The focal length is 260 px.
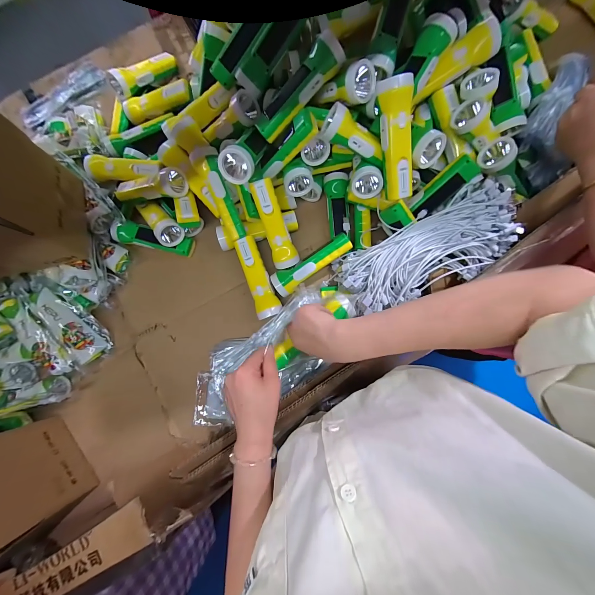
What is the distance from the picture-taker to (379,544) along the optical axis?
6.57 inches

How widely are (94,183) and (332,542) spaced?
0.692 m

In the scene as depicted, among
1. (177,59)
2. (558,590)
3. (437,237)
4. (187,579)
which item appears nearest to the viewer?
(558,590)

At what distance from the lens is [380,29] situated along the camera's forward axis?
395 millimetres

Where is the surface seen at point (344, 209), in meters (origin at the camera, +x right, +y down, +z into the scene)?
(0.095, -0.179, 0.532)

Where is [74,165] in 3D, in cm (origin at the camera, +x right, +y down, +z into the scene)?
(-46.2, -27.2, 54.2)

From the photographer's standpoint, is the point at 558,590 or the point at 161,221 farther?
the point at 161,221

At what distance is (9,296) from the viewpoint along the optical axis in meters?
0.529

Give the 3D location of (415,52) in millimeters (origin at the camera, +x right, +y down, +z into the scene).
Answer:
(179, -372, 397)

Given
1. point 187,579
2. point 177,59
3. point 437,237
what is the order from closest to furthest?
1. point 437,237
2. point 187,579
3. point 177,59

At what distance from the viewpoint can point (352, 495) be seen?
192 mm

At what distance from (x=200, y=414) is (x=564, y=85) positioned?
920mm

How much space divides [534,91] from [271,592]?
0.846 m

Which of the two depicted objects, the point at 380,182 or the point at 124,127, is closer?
the point at 380,182

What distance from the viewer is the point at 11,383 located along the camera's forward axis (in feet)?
1.750

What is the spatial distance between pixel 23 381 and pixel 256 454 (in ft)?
1.895

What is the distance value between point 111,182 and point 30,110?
13.00 inches

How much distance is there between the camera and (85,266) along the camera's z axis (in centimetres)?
50.3

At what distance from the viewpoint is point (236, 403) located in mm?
320

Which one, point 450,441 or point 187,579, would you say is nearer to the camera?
point 450,441

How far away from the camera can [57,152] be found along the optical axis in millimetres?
526

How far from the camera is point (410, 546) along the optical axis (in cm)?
15.8

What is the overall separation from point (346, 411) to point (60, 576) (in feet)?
1.417
